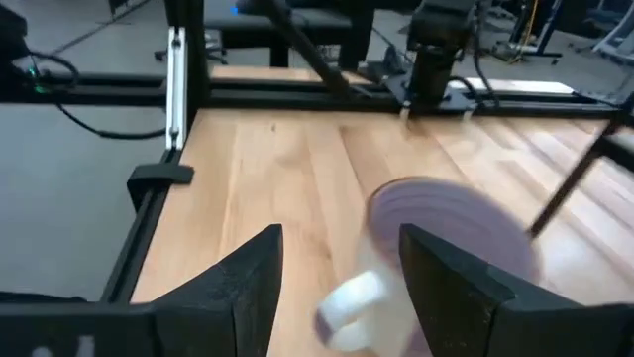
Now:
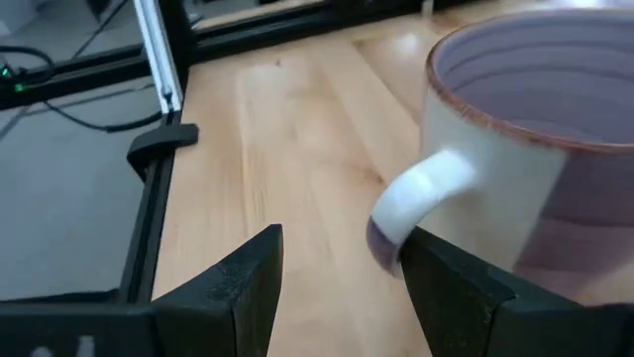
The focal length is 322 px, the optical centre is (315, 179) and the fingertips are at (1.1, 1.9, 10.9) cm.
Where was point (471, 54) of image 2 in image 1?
[411, 194]
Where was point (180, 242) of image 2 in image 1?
[159, 269]
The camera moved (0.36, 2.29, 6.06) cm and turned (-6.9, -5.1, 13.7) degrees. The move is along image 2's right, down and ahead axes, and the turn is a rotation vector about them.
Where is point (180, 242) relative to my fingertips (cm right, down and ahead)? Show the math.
Same point in image 1: (159, 269)
Lens distortion: small
Corrected for the turn = (159, 269) rotated by (6.9, 5.1, -13.7) degrees = (216, 255)
Disparity in x = 216 - 180 = 36 px
Pixels from centre = 216 - 315 = -99 px
Depth = (focal length · move right - pixels from centre · move ahead) / disparity = (322 · 0.36 - (-99) · 6.06) / 36 = (115.92 - (-599.94)) / 36 = 715.86 / 36 = 19.9 cm
Right of the camera = (x - centre x) · depth / focal length = (180 - 315) · 19.9 / 322 = -8.3 cm
Down from the camera = (y - centre y) · depth / focal length = (242 - 179) · 19.9 / 322 = 3.9 cm
Offset = (right, down, depth) - fingertips = (-8.3, 3.9, 19.9) - (1.1, 1.9, 10.9) = (-9.4, 2.0, 9.0) cm
Between the fingers? no
